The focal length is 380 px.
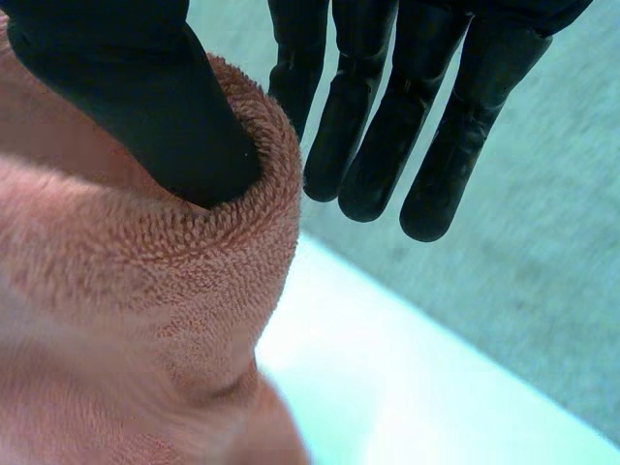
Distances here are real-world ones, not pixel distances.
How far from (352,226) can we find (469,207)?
202 mm

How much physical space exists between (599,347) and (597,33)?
435mm

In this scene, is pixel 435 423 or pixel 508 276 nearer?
pixel 435 423

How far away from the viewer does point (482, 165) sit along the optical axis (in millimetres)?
585

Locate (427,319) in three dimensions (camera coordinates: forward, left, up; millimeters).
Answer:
(650, -207, -153)

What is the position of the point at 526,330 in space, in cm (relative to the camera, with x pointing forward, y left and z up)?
(59.3, -34.4, -15.9)

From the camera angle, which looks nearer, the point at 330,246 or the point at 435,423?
the point at 435,423

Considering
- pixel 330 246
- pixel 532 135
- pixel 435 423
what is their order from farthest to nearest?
1. pixel 330 246
2. pixel 532 135
3. pixel 435 423

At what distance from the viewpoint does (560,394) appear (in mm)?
584

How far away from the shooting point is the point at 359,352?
19.53 inches

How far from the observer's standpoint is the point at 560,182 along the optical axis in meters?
0.542

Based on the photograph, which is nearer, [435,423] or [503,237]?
[435,423]

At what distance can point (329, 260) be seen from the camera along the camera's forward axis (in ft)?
2.243

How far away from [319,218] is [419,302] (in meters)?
0.238

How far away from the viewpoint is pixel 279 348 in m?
0.442

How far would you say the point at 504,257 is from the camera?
591 millimetres

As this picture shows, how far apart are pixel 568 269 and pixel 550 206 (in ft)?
0.316

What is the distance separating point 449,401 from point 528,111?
419 millimetres

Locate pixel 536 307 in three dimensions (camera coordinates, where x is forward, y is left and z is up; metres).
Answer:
(0.582, -0.353, -0.120)

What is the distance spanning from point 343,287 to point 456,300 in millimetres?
194

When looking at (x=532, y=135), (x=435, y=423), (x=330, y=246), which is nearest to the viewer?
(x=435, y=423)

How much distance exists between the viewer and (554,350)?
57.9 centimetres

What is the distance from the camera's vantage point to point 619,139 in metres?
0.504
